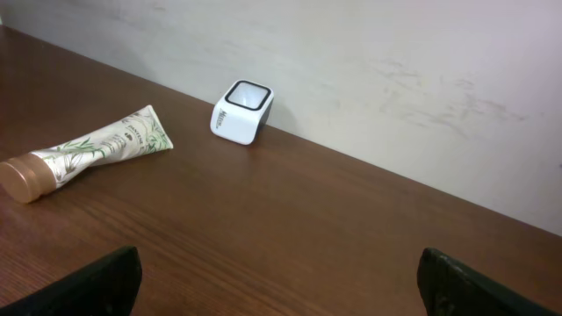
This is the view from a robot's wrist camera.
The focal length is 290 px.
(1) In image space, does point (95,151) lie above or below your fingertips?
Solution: above
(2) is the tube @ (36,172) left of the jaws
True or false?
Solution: true
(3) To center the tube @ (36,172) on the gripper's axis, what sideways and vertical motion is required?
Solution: left: 10.0 in, then down: 2.6 in
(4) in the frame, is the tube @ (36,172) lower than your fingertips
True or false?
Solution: false
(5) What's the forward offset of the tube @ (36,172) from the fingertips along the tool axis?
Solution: ~7.3 in
